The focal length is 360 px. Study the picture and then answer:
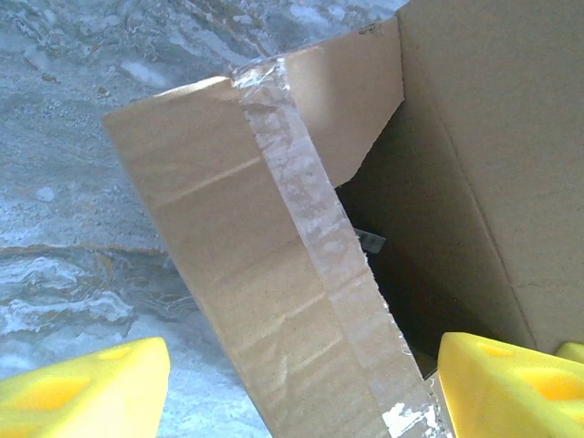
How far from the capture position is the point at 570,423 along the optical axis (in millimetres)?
52

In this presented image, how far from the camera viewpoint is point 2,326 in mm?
239

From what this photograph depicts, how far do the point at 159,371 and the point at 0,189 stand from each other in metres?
0.234

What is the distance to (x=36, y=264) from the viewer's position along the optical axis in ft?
0.808

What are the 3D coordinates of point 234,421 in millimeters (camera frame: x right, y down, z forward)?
(-51, 165, 292)

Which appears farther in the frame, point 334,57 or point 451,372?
point 334,57

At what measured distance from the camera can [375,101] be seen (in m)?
0.162

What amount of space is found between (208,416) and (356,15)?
38.3 centimetres

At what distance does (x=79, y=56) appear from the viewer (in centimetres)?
26.0

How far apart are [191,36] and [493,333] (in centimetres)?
30.3

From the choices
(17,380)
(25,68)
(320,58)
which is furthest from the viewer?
(25,68)

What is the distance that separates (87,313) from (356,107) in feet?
0.771

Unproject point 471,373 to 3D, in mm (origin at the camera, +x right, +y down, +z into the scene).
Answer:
(37, 33, 76)

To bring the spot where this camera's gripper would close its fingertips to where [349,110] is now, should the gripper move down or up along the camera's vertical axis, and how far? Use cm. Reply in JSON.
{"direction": "up", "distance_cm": 8.2}

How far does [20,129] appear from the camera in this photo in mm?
246

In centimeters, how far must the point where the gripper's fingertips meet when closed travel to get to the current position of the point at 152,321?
21.5

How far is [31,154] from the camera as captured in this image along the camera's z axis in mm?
247

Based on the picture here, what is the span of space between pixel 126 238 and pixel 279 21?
227mm

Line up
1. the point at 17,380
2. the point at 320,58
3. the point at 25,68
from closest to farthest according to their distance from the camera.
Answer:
the point at 17,380 < the point at 320,58 < the point at 25,68

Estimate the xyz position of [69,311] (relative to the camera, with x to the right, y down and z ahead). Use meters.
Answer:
(-0.161, 0.066, 0.252)

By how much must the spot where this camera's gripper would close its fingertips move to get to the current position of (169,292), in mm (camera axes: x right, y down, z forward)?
(-100, 21, 184)

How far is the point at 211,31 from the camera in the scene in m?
0.295

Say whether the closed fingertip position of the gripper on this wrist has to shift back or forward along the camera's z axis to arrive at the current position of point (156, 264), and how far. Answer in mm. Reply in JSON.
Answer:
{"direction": "forward", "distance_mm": 181}

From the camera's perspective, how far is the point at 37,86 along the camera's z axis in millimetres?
250

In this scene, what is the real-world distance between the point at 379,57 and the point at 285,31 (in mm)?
193

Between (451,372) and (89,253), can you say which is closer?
(451,372)
